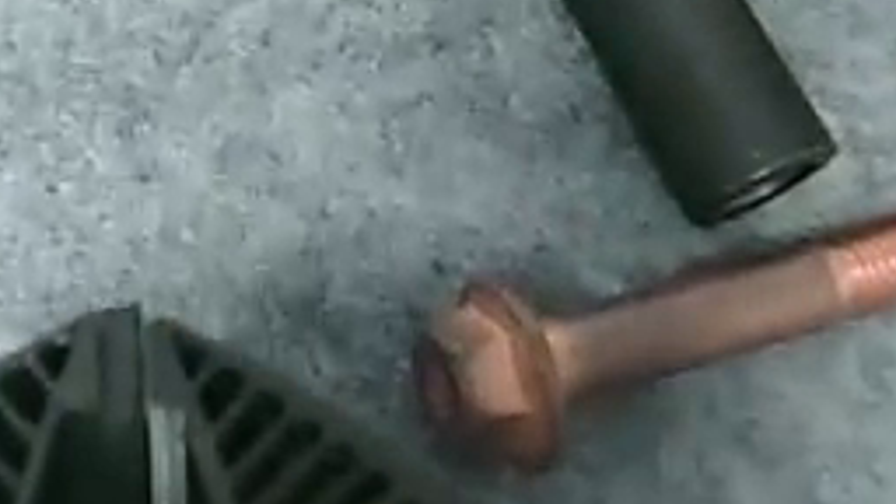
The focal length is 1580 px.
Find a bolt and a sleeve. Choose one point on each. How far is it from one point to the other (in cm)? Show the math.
Bolt: at (733, 299), depth ≈ 17.0 cm
Sleeve: at (698, 61), depth ≈ 17.6 cm
Offset across the image ≈ 2.6 cm
Depth offset = 17.6 − 17.0 = 0.6 cm
Distance = √(offset across the image² + depth offset²) = √(2.6² + 0.6²) = 2.7 cm
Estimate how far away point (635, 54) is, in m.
0.180
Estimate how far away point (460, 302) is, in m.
0.167
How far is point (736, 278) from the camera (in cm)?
17.2
